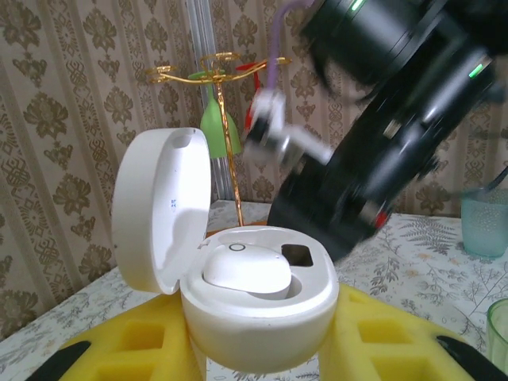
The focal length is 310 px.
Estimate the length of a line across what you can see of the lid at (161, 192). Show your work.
Physical span ≈ 3.7 cm
Edge pixels: (151, 291), (169, 129)
Apparent span = √((169 − 151)² + (291 − 129)²) = 163 px
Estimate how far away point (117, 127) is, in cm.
60.8
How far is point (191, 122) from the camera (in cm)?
80.0
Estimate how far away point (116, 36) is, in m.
0.59
